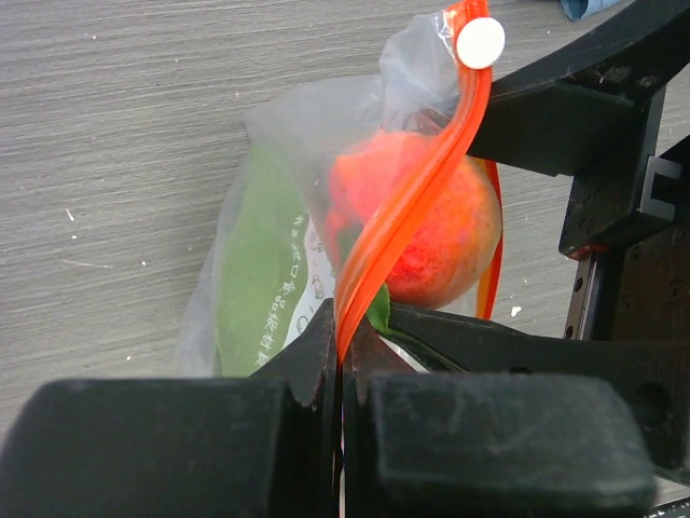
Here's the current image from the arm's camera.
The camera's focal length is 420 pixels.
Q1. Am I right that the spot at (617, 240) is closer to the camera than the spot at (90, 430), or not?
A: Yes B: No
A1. B

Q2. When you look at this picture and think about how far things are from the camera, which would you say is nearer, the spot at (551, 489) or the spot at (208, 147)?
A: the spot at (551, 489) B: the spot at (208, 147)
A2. A

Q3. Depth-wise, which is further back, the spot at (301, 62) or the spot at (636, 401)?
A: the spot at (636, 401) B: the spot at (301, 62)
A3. B

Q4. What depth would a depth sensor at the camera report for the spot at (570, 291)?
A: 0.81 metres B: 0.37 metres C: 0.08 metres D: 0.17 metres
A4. B

